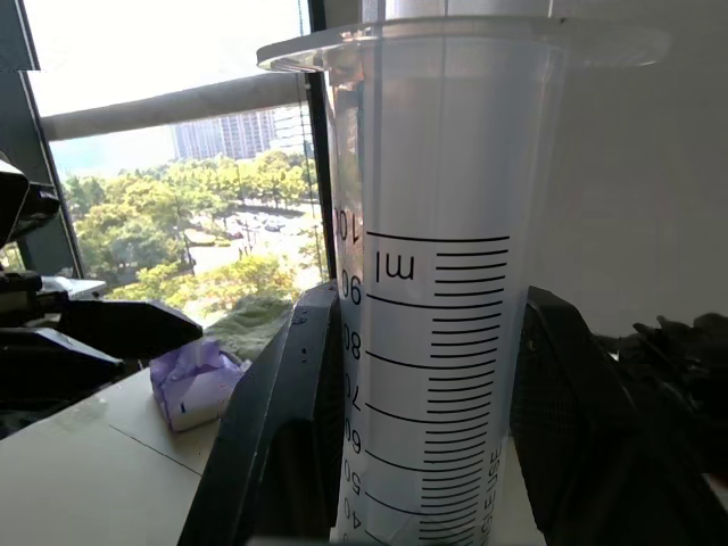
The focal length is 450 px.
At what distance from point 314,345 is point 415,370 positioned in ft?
0.06

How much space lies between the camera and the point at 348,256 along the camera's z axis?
7.5cm

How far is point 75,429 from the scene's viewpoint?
0.46m

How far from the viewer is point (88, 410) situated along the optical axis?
0.48m

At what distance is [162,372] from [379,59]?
460 millimetres

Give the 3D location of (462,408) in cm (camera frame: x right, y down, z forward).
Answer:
(1.7, 2.3, 7.5)

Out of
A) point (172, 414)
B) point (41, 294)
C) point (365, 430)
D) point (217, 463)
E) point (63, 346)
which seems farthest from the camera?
point (172, 414)

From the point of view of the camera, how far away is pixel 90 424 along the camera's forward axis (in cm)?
46.3

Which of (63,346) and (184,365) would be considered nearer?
(63,346)

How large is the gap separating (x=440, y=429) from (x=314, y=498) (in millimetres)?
24

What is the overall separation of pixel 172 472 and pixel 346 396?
0.40 meters

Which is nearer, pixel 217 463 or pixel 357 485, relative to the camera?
pixel 217 463

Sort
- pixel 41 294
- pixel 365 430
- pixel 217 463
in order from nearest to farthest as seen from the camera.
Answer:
pixel 217 463 < pixel 365 430 < pixel 41 294

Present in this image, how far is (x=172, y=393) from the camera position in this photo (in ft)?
1.41

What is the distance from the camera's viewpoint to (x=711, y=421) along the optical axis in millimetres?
349

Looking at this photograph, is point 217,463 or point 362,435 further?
point 362,435

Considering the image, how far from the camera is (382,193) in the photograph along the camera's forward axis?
6.6cm

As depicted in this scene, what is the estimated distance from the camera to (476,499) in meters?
0.09

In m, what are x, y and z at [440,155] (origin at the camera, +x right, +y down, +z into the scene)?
(0.011, -0.017, 0.063)

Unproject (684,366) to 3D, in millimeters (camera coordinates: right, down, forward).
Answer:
(272, 78, 372)

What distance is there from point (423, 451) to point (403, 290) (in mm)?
31

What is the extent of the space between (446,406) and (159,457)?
42.5cm

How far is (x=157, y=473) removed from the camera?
0.41 m
